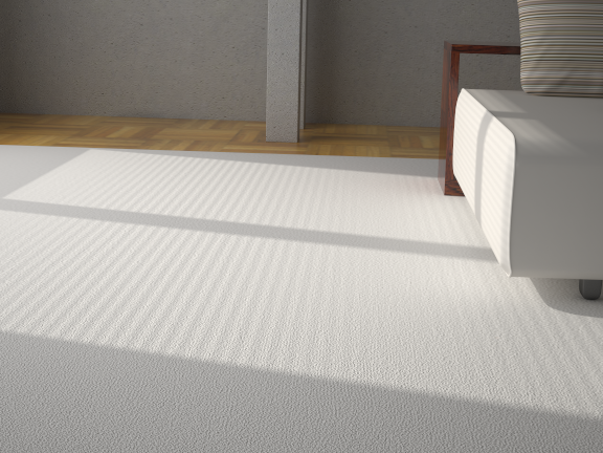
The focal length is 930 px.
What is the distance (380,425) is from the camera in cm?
205

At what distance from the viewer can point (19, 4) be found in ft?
21.9

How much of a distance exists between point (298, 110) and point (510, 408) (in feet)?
12.8

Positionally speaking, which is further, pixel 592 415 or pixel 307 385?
pixel 307 385

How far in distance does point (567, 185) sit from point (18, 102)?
200 inches

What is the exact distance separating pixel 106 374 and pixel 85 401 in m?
0.15

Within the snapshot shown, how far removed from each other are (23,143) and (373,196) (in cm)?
238

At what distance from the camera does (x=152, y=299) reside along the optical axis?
2.85 meters

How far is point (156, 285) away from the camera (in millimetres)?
2976

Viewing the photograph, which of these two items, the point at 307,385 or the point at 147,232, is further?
the point at 147,232

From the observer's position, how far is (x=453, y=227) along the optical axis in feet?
12.4

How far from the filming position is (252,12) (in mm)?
6571

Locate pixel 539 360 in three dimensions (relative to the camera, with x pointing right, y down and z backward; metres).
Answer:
(0.62, 0.35, -2.42)

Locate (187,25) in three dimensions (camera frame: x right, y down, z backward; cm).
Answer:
(-82, -145, -663)

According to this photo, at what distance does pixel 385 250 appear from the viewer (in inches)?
135

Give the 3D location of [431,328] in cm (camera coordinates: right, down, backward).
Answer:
(37, 29, -263)

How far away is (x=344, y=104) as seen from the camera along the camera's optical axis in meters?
6.69

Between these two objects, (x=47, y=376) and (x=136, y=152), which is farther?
(x=136, y=152)

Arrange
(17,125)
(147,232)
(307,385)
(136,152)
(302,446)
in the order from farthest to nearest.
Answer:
(17,125), (136,152), (147,232), (307,385), (302,446)

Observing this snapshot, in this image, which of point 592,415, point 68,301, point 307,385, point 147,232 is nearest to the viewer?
point 592,415

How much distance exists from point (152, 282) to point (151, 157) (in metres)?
2.28

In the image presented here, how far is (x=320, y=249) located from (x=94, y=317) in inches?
39.3

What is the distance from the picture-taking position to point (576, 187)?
8.93 feet
